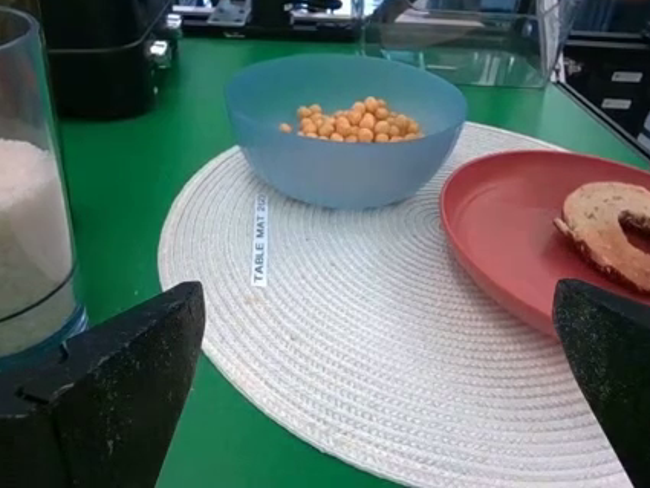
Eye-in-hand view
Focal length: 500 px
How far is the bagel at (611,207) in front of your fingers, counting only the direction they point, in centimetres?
About 21.2 centimetres.
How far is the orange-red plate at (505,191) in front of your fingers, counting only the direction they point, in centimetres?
About 25.0 centimetres.
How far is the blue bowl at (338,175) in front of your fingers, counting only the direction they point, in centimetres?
About 20.3 centimetres.
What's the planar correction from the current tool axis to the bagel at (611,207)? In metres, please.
Right 0.171 metres, down 0.049 metres.
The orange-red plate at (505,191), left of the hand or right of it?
Right.
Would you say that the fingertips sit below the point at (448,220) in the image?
Yes.
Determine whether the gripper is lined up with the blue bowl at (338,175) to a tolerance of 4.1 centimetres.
Yes.
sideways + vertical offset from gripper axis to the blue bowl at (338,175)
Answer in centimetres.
Left 0.9 centimetres, down 2.5 centimetres.
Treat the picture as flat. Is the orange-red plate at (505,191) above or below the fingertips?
Above.
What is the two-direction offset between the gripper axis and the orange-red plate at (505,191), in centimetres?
Right 11.3 centimetres, down 5.1 centimetres.
